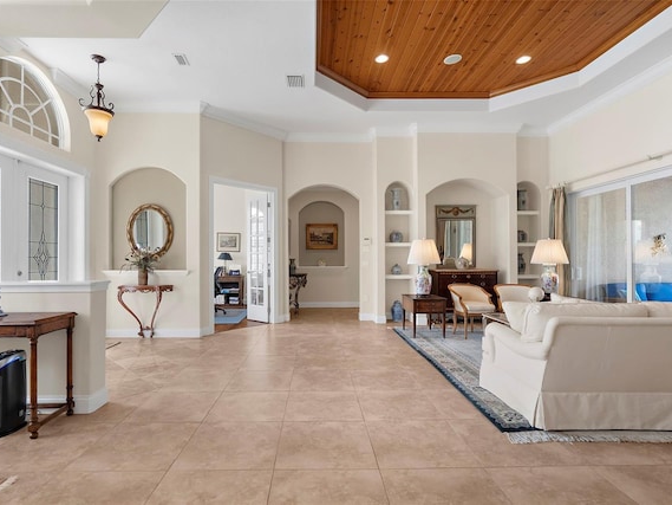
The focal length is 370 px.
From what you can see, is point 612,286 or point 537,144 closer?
point 612,286

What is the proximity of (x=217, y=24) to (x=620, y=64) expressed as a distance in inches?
183

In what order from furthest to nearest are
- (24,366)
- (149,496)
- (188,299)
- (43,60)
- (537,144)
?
(537,144), (188,299), (43,60), (24,366), (149,496)

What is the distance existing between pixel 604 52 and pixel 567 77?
59cm

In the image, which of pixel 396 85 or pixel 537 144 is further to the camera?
pixel 537 144

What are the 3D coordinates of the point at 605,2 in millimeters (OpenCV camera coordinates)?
(2641, -2451, 3779)

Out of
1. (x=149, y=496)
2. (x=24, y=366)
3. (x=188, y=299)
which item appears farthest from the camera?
(x=188, y=299)

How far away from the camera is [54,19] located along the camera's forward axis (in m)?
2.75

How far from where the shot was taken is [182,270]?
5.65 meters

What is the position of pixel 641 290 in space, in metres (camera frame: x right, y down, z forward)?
(4.01, 0.50, 5.07)

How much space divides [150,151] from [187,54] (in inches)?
73.5

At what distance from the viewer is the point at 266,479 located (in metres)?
2.02

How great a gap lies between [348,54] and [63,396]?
15.3 feet

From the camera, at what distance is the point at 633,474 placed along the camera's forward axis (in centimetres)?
212

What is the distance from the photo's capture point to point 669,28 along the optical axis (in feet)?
12.7

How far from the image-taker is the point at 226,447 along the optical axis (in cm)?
234

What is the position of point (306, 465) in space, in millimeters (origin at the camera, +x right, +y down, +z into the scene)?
(-175, 1235, 2165)

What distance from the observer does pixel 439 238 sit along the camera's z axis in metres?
7.34

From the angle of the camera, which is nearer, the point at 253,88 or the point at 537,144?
the point at 253,88

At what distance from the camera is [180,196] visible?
5.66m

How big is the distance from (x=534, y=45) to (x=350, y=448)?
4896mm

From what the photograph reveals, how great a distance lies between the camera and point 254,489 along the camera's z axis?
6.35 ft

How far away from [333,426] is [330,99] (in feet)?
14.6
